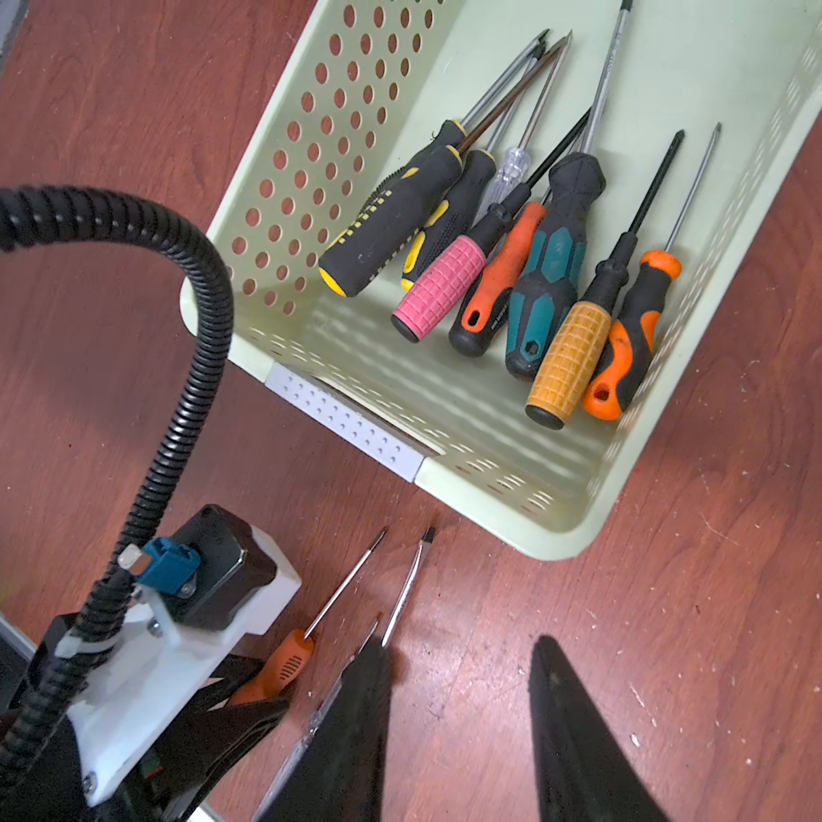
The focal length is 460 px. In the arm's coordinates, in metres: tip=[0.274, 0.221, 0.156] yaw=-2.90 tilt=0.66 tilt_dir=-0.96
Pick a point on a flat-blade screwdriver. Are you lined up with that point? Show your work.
Flat-blade screwdriver: pixel (542, 298)
Going straight down, the gripper lands at: (548, 557)
Gap right in the picture ≈ 0.002 m
Gap up in the picture ≈ 0.117 m
Picture right, in the arm's axes = (cos(yaw), sin(yaw)) = (cos(-2.90), sin(-2.90)) = (-0.971, -0.239)
Picture up, in the arm's axes = (-sin(yaw), cos(yaw)) = (0.239, -0.971)
Move = gap right × picture right + gap up × picture up = 0.002 × (-0.971, -0.239) + 0.117 × (0.239, -0.971) = (0.026, -0.114) m
Target = tip + move = (0.274, 0.221) + (0.026, -0.114) = (0.300, 0.107) m
Length of the move = √(0.026² + (-0.114)²) = 0.117 m
Lined up (within 0.02 m)? 0.117 ≥ 0.02, so no
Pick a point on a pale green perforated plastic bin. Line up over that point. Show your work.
Pale green perforated plastic bin: pixel (392, 64)
Going straight down, the gripper lands at: (548, 557)
Gap right in the picture ≈ -0.084 m
Gap up in the picture ≈ 0.260 m
Picture right, in the arm's axes = (cos(yaw), sin(yaw)) = (cos(-2.90), sin(-2.90)) = (-0.971, -0.239)
Picture up, in the arm's axes = (-sin(yaw), cos(yaw)) = (0.239, -0.971)
Move = gap right × picture right + gap up × picture up = -0.084 × (-0.971, -0.239) + 0.260 × (0.239, -0.971) = (0.144, -0.232) m
Target = tip + move = (0.274, 0.221) + (0.144, -0.232) = (0.418, -0.011) m
Length of the move = √(0.144² + (-0.232)²) = 0.273 m
Already lined up (within 0.02 m)? 0.273 ≥ 0.02, so no
